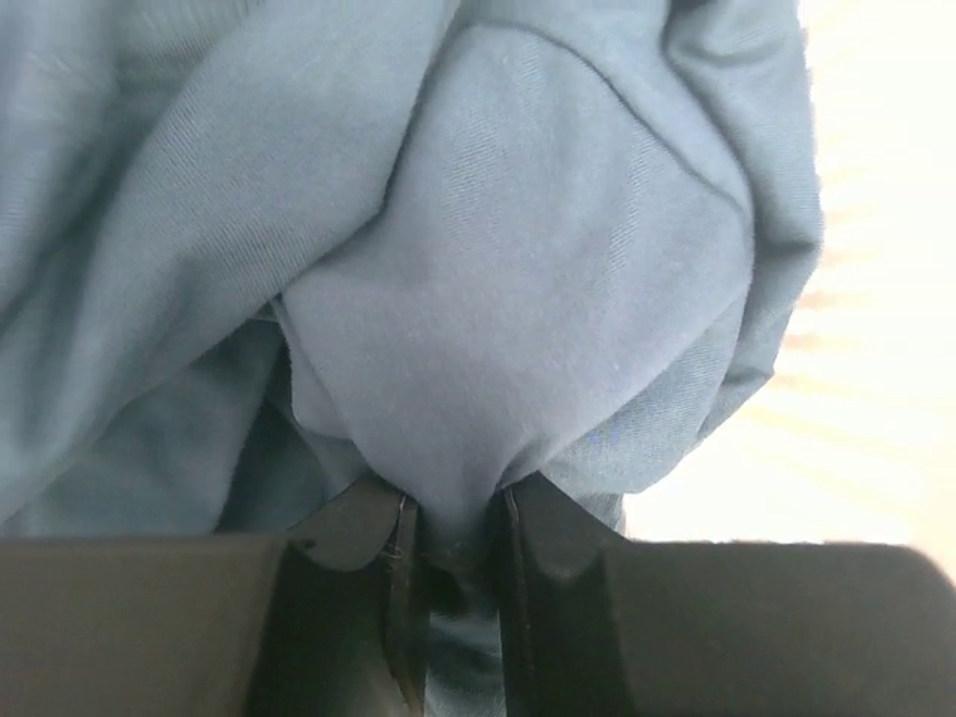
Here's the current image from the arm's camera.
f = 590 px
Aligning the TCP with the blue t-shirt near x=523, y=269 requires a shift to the right.
